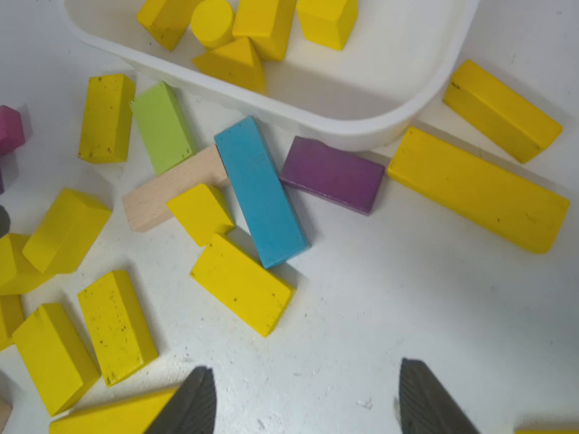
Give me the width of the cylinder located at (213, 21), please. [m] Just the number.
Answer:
0.03
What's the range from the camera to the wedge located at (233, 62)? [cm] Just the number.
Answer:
22
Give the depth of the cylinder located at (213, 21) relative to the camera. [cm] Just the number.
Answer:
23
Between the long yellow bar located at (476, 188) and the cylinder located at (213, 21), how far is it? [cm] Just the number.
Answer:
19
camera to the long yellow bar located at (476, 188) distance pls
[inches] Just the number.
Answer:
8
